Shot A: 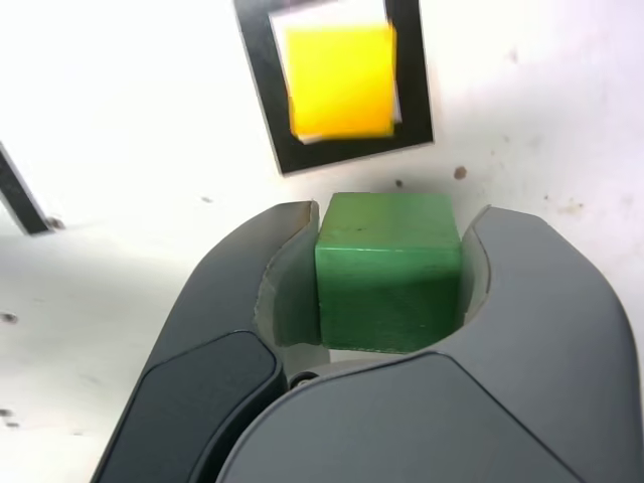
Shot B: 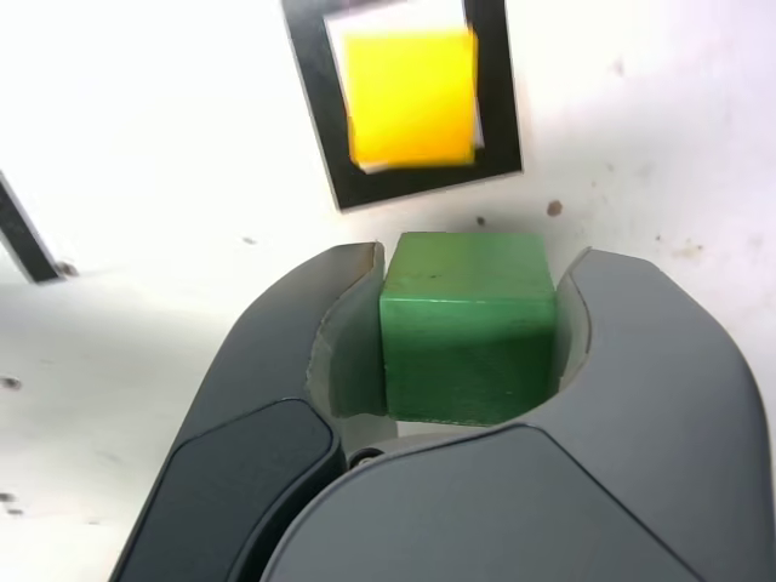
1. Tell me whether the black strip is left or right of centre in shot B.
left
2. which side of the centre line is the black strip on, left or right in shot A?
left
